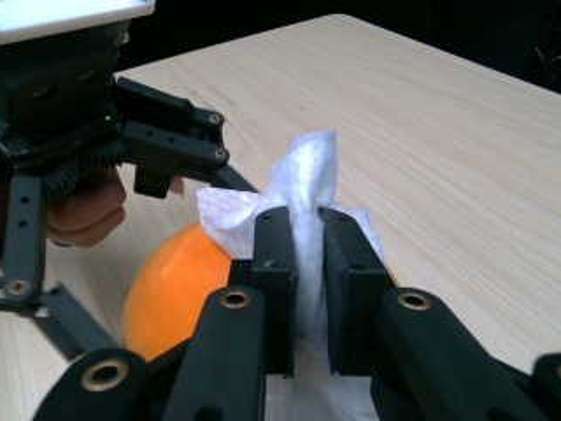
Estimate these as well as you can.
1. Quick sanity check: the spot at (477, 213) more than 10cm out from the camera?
Yes.
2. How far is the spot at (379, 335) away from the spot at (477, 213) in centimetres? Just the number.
27
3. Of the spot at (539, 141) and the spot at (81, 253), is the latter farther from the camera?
No.
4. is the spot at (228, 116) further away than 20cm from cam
Yes.
